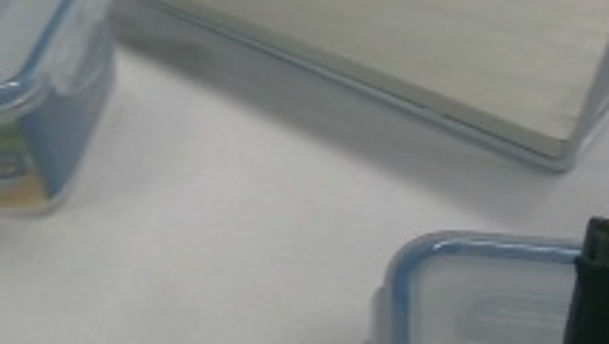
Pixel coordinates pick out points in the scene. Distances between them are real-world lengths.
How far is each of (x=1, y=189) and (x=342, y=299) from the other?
0.142m

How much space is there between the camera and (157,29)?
0.361 metres

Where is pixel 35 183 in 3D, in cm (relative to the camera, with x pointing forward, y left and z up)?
(23.5, 10.7, -0.4)

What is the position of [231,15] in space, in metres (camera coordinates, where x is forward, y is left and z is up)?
(0.341, 0.041, 0.086)

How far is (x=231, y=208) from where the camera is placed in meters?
0.257

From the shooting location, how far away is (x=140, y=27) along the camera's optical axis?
1.190 feet

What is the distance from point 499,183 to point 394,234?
0.053m

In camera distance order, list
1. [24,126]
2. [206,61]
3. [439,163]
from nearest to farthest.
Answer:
[24,126] → [439,163] → [206,61]

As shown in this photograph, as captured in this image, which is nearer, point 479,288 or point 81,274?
point 479,288

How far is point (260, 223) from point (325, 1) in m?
0.154

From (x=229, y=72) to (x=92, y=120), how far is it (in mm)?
83

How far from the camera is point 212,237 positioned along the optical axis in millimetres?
245

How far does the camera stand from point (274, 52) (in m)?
0.333

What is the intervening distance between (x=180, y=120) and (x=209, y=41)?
0.070 meters

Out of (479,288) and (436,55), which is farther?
(436,55)

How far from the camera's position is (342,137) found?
290mm

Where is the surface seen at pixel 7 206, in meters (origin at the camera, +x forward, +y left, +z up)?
(0.245, 0.125, -0.014)

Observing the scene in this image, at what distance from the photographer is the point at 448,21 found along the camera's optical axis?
1.094 feet

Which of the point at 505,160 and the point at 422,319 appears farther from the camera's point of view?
the point at 505,160

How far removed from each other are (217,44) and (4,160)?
0.510 feet

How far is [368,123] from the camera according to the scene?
0.297 metres

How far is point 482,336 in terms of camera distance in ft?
0.514

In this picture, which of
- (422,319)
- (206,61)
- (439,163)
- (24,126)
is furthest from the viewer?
(206,61)
